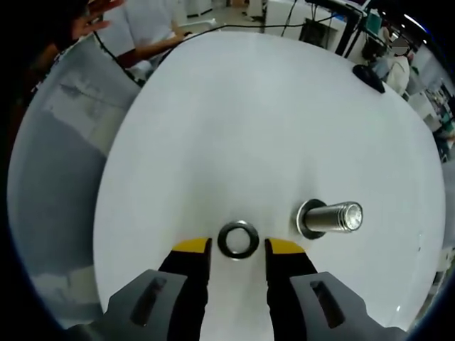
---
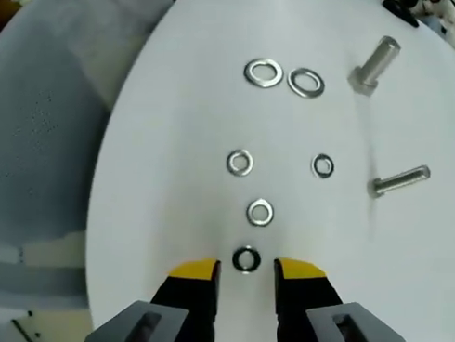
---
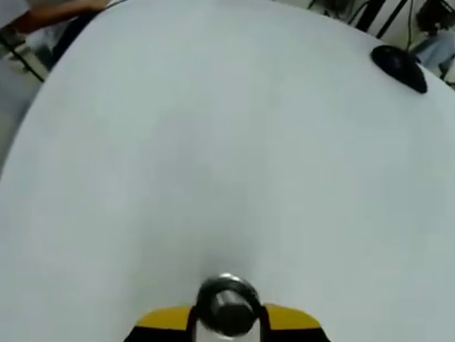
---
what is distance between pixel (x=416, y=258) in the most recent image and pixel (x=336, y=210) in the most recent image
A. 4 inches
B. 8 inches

A. 4 inches

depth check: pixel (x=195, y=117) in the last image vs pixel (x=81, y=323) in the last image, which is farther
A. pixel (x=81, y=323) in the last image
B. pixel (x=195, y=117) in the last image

B. pixel (x=195, y=117) in the last image

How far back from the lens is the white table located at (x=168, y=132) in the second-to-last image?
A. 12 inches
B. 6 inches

B. 6 inches

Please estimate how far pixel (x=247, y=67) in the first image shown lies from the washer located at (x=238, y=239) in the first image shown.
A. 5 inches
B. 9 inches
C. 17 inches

B. 9 inches

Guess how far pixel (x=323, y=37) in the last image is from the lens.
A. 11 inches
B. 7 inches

A. 11 inches

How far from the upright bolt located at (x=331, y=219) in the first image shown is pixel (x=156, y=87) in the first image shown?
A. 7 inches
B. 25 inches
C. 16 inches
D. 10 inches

D. 10 inches

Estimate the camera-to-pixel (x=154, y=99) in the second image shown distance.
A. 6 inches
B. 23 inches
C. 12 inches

A. 6 inches

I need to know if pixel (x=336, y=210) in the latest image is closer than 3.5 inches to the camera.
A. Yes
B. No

B. No

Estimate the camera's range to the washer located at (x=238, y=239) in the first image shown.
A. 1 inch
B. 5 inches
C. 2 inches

B. 5 inches

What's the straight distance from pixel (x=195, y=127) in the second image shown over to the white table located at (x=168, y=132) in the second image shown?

1 inch

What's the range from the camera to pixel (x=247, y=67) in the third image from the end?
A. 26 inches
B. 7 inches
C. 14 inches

B. 7 inches

